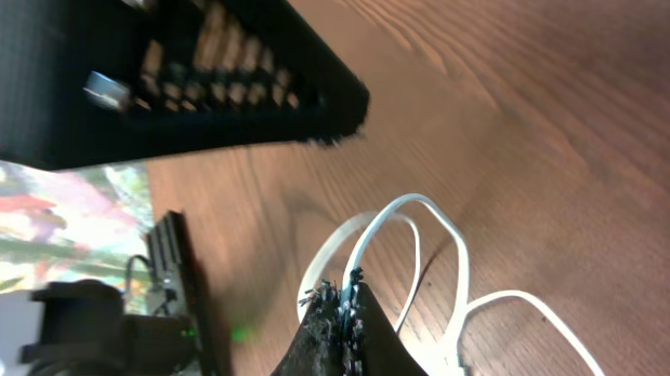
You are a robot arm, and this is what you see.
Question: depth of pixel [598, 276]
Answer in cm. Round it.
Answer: 23 centimetres

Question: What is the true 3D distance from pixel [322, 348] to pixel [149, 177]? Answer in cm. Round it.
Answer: 66 centimetres

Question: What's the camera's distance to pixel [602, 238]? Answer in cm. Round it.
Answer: 24 centimetres

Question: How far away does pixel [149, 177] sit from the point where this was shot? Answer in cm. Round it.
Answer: 64 centimetres

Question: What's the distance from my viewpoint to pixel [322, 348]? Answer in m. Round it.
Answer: 0.07 metres

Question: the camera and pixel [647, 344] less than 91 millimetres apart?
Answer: No

